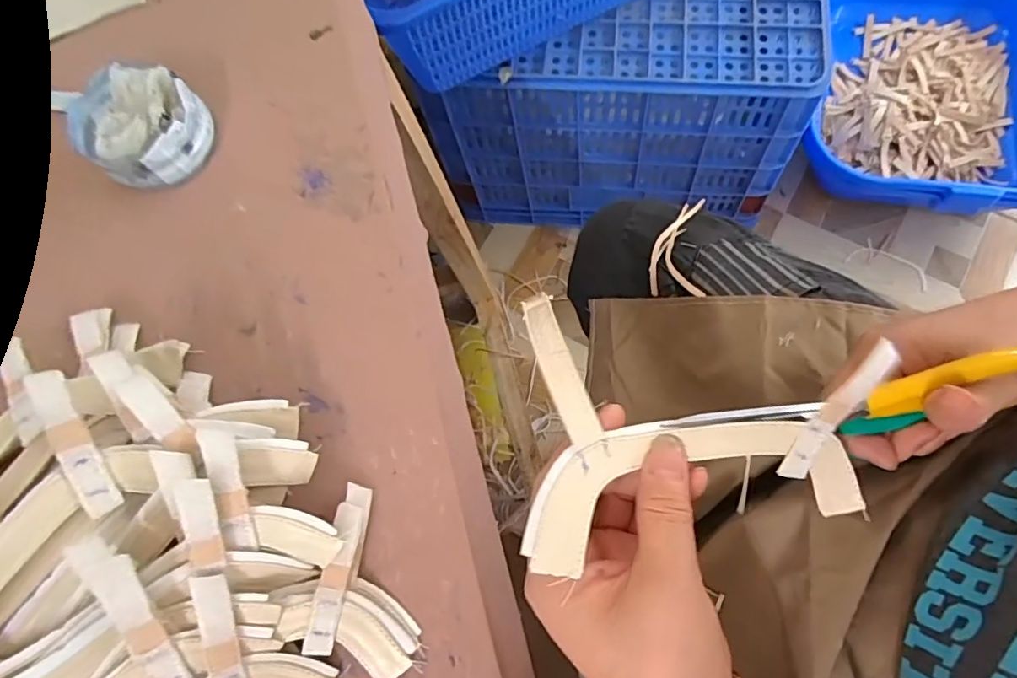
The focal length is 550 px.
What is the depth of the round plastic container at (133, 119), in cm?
32.7
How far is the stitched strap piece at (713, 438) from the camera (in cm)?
23.2
